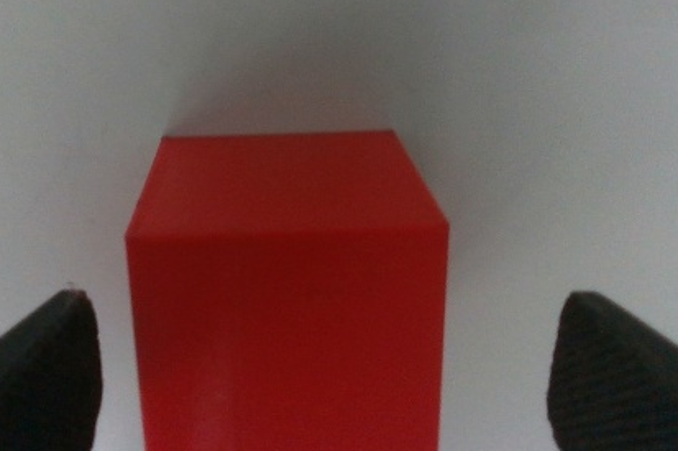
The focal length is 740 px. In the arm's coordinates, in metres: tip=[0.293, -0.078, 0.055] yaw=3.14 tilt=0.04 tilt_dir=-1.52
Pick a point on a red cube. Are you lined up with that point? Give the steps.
Red cube: pixel (284, 291)
Going straight down, the gripper lands at: (326, 346)
Offset right in the image ~ -0.007 m
Offset up in the image ~ 0.010 m
Image right, in the arm's axes = (cos(yaw), sin(yaw)) = (cos(3.14), sin(3.14)) = (-1.000, 0.002)
Image up, in the arm's axes = (-sin(yaw), cos(yaw)) = (-0.002, -1.000)
Move = offset right * image right + offset up * image up = -0.007 * (-1.000, 0.002) + 0.010 * (-0.002, -1.000) = (0.007, -0.010) m
Goal = tip + move = (0.293, -0.078) + (0.007, -0.010) = (0.300, -0.088) m
Distance to move = sqrt(0.007**2 + (-0.010)**2) = 0.012 m
Lined up (within 0.02 m)? 0.012 < 0.02, so yes
